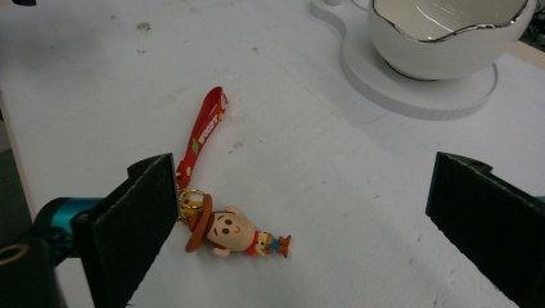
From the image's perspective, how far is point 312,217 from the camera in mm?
214

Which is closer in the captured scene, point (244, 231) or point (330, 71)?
point (244, 231)

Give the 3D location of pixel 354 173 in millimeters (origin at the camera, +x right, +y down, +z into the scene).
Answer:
(70, 17, 238)

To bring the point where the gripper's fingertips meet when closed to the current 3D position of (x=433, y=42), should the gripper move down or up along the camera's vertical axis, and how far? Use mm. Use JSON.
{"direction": "up", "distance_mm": 98}

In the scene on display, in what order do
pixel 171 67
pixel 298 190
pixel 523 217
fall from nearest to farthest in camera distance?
pixel 523 217 < pixel 298 190 < pixel 171 67

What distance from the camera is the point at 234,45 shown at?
1.113ft

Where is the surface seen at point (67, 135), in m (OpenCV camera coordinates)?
(-0.192, -0.017, 0.260)

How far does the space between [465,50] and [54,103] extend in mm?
387

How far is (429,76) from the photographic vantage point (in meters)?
0.26

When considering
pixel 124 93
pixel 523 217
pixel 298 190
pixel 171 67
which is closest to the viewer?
pixel 523 217

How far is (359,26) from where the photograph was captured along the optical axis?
345 mm

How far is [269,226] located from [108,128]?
18.1 centimetres

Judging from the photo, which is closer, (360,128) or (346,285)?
(346,285)

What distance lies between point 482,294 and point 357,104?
184 millimetres

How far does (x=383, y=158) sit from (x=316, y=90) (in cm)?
10.1

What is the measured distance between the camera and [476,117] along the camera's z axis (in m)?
0.28

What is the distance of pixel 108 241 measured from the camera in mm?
60

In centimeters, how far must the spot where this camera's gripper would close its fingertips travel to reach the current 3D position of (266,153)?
13.7

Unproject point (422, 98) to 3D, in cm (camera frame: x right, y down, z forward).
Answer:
(14.8, -5.5, 27.4)

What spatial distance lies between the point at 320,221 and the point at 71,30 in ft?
1.29

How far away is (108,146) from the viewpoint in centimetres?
25.2

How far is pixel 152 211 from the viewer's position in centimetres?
7.8

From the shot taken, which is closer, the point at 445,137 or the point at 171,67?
the point at 445,137

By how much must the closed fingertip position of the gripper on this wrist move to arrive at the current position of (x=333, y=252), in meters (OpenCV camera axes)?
(0.035, 0.064, 0.087)

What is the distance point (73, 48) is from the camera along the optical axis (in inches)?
13.28

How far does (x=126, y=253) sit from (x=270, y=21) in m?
0.37

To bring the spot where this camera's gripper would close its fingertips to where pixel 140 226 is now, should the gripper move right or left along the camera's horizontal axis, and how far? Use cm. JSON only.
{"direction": "left", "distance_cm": 4.3}
